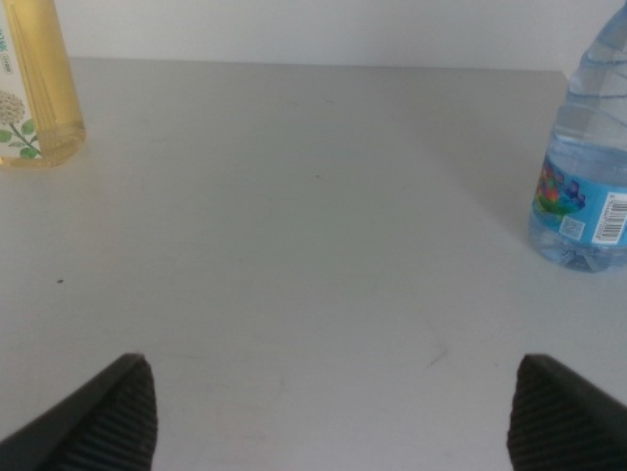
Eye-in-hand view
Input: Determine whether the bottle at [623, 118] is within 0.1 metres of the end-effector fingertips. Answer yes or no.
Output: no
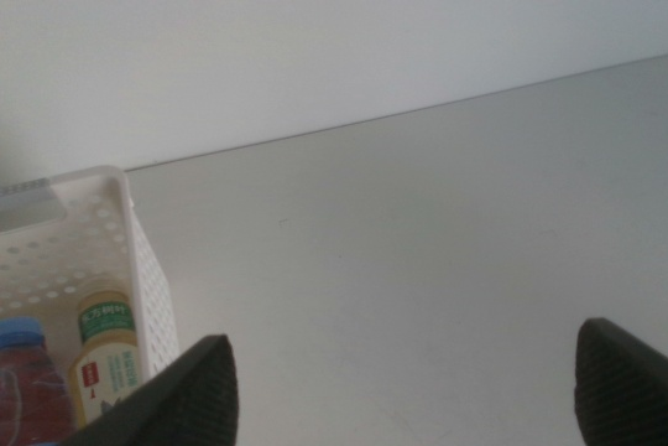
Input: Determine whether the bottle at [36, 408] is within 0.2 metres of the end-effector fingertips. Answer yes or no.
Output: no
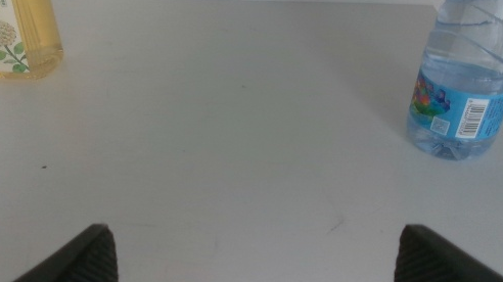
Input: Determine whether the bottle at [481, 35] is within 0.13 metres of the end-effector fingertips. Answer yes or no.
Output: no
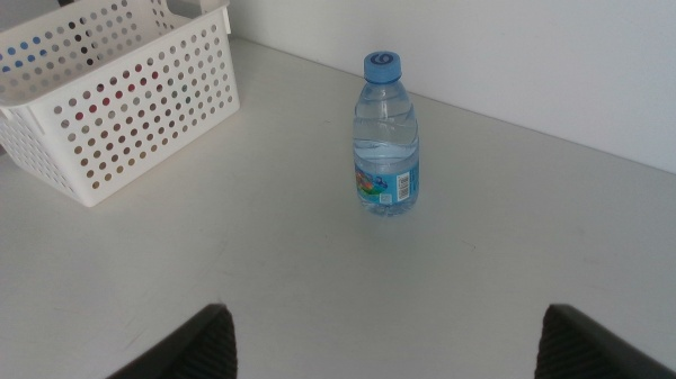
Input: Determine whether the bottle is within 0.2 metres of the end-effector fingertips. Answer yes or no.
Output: no
